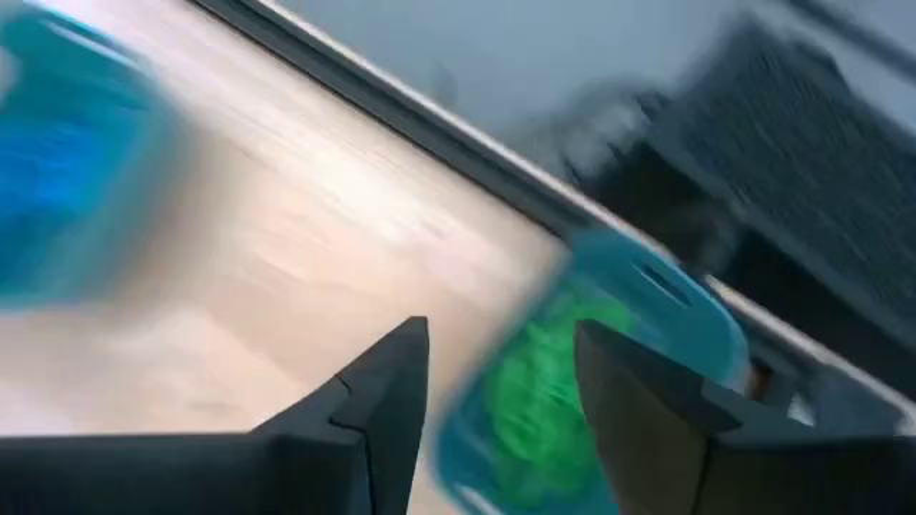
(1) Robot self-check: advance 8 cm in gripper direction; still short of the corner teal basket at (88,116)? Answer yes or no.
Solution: Yes.
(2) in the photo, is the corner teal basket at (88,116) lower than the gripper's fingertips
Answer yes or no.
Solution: No.
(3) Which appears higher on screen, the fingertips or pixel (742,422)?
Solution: The fingertips.
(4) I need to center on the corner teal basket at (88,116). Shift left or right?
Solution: Left.
